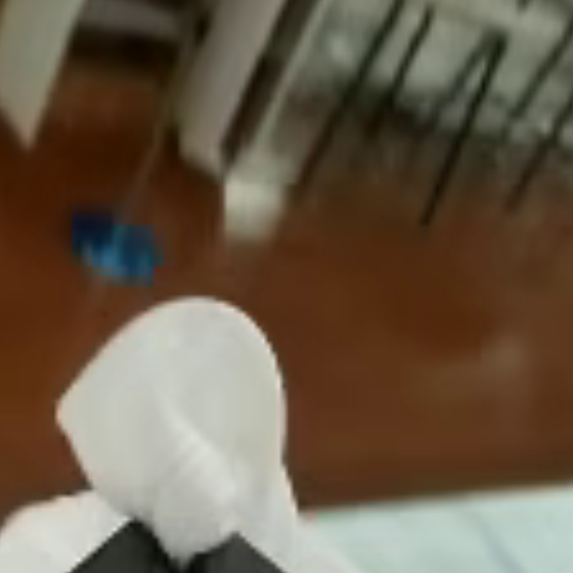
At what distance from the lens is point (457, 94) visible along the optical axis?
12.080 ft

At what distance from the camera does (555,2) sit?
371.8 centimetres

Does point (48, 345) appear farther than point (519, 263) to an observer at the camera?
No

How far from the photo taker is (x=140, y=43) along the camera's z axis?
116.06 inches

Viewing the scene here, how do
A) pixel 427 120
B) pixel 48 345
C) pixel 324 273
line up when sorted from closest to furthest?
1. pixel 48 345
2. pixel 324 273
3. pixel 427 120

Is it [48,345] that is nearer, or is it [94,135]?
[48,345]

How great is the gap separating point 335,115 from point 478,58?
51.5cm

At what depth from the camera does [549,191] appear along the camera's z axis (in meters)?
4.026

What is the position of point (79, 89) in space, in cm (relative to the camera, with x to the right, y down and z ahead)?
(-48.6, -46.2, 288.7)

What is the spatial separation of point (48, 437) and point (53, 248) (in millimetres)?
571

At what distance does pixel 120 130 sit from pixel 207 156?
9.59 inches

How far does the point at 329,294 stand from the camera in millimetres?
2809

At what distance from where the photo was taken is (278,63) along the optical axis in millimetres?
2925

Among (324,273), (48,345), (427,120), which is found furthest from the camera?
(427,120)

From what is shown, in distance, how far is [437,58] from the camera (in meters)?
3.549

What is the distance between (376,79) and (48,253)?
1318 mm

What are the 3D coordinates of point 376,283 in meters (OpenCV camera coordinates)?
(0.212, -0.005, 2.955)

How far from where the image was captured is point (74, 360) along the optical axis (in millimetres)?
2181

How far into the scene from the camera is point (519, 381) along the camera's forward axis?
2874mm

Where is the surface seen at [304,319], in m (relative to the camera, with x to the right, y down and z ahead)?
(0.038, 0.072, 2.661)

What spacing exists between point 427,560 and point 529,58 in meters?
3.031

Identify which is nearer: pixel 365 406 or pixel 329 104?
pixel 365 406

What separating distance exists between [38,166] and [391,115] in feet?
4.173
